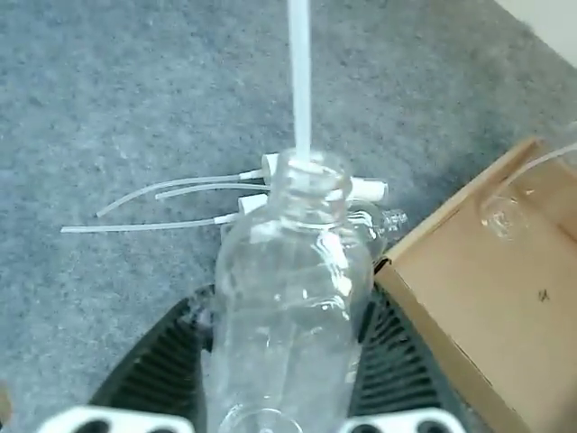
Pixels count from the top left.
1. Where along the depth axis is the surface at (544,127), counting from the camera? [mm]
approx. 345 millimeters
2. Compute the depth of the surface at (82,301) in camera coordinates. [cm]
approx. 22.4 centimeters
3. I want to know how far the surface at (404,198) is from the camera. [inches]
approx. 11.4 inches
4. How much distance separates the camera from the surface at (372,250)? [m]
approx. 0.240 meters
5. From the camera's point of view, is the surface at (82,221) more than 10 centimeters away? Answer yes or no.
yes
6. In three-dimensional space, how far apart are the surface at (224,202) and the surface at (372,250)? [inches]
approx. 4.0 inches
